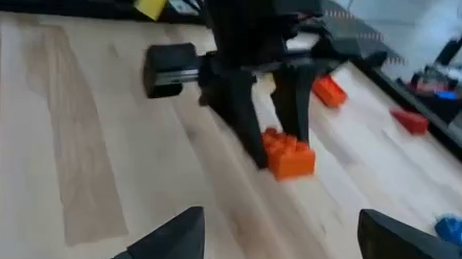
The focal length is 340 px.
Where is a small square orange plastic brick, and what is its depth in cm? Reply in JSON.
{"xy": [291, 155], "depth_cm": 26.2}
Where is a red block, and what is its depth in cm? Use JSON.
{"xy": [413, 121], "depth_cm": 53.9}
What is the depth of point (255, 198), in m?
0.350
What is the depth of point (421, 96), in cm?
193.0
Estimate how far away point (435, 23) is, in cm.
437.1
